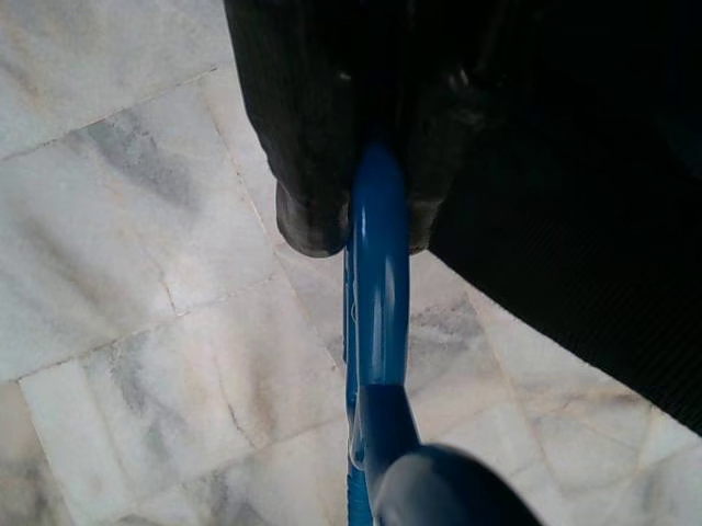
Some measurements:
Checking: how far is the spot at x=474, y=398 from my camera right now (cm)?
73.3 centimeters
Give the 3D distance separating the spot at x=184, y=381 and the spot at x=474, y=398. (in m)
0.483 meters
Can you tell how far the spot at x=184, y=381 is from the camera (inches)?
27.6 inches
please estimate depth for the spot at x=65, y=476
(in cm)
69.9 centimeters
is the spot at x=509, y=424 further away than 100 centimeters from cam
nope
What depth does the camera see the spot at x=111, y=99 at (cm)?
64.2 centimeters
